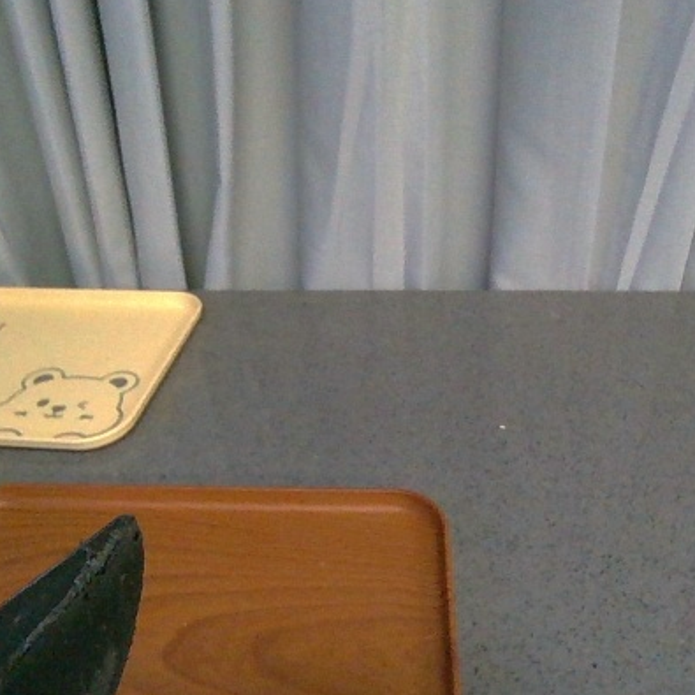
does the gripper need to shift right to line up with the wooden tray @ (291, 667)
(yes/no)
No
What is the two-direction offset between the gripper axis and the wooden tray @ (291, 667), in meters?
0.050 to the left; 0.226 down
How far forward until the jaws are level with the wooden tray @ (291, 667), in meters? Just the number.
0.153
